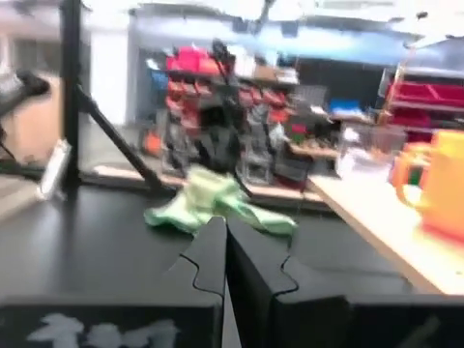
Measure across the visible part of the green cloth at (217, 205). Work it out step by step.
True size ≈ 24.1 cm
Edges: (176, 196), (295, 222)
Size in pixels = sqrt((295 - 176)^2 + (222 - 196)^2) = 122 px
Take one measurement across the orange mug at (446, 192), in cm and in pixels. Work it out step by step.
True size ≈ 9.2 cm
Edges: (446, 131), (446, 233)
Size in pixels = 233 - 131 = 102 px
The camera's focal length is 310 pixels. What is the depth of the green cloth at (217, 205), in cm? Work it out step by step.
Distance from the camera = focal length * true size / size in pixels = 310 * 24.1 / 122 = 61.2 cm
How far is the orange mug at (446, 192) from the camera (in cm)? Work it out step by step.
Distance from the camera = focal length * true size / size in pixels = 310 * 9.2 / 102 = 28.0 cm
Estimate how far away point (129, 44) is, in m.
4.153
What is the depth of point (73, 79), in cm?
69.8
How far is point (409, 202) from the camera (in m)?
0.293
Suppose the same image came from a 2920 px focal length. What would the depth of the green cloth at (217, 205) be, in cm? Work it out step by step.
Distance from the camera = focal length * true size / size in pixels = 2920 * 24.1 / 122 = 576.8 cm
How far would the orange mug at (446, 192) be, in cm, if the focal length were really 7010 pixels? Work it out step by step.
Distance from the camera = focal length * true size / size in pixels = 7010 * 9.2 / 102 = 632.3 cm
